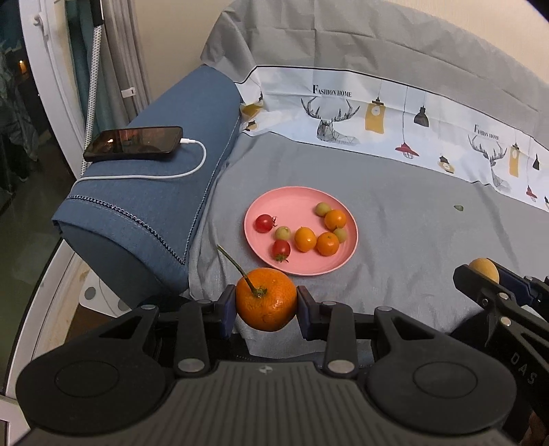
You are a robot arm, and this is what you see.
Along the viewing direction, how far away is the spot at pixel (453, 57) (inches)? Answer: 20.3 inches.
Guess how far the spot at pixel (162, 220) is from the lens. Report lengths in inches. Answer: 12.4 inches.
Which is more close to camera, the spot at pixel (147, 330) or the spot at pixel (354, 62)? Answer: The spot at pixel (147, 330).
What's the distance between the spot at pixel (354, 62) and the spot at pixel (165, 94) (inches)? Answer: 21.0 inches.
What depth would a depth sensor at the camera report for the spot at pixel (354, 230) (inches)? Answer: 17.0 inches.
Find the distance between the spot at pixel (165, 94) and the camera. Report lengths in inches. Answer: 19.5 inches.
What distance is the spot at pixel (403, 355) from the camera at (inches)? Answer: 2.4 inches.
